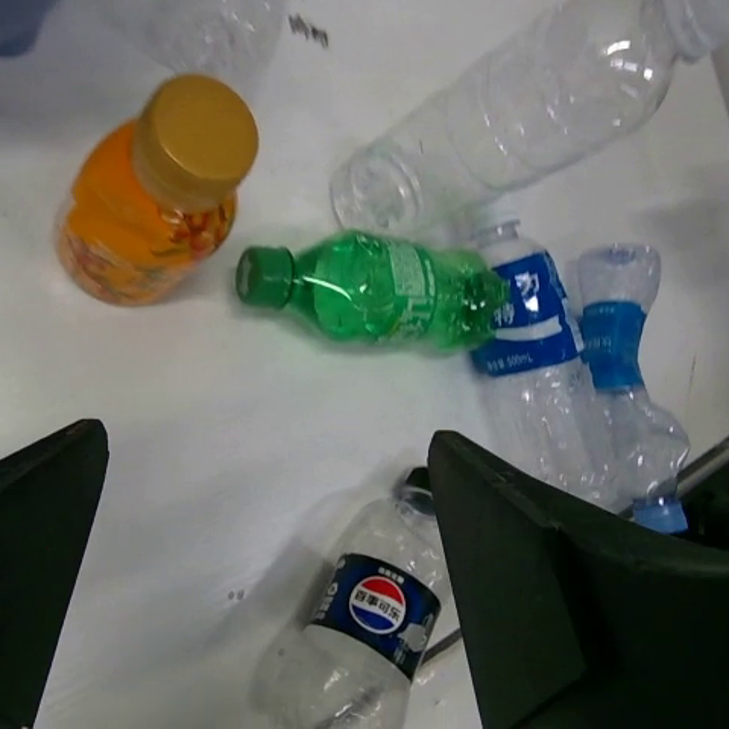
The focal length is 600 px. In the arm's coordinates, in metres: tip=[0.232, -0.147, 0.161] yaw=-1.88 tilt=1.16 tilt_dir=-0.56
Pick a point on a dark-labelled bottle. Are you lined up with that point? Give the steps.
Dark-labelled bottle: pixel (372, 623)
Spot straight below the gripper: (114, 462)
Offset right in the picture ≈ 0.110 m
Offset up in the picture ≈ -0.072 m
Picture right, in the arm's axes = (cos(yaw), sin(yaw)) = (cos(-1.88), sin(-1.88)) = (-0.304, -0.953)
Picture up, in the arm's axes = (-sin(yaw), cos(yaw)) = (0.953, -0.304)
Move = offset right × picture right + offset up × picture up = 0.110 × (-0.304, -0.953) + (-0.072) × (0.953, -0.304) = (-0.102, -0.083) m
Goal = tip + move = (0.232, -0.147) + (-0.102, -0.083) = (0.130, -0.230) m
Length of the move = √((-0.102)² + (-0.083)²) = 0.132 m
Lined up (within 0.02 m)? 0.132 ≥ 0.02, so no
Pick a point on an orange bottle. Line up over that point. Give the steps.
Orange bottle: pixel (155, 198)
Spot straight below the gripper: (114, 462)
Offset right in the picture ≈ -0.015 m (as if seen from straight overhead; perspective puts the point's pixel right of the landing spot)
Offset up in the picture ≈ 0.087 m
Picture right, in the arm's axes = (cos(yaw), sin(yaw)) = (cos(-1.88), sin(-1.88)) = (-0.304, -0.953)
Picture up, in the arm's axes = (-sin(yaw), cos(yaw)) = (0.953, -0.304)
Move = offset right × picture right + offset up × picture up = -0.015 × (-0.304, -0.953) + 0.087 × (0.953, -0.304) = (0.087, -0.012) m
Goal = tip + move = (0.232, -0.147) + (0.087, -0.012) = (0.319, -0.159) m
Length of the move = √(0.087² + (-0.012)²) = 0.088 m
Lined up already (within 0.02 m)? 0.088 ≥ 0.02, so no
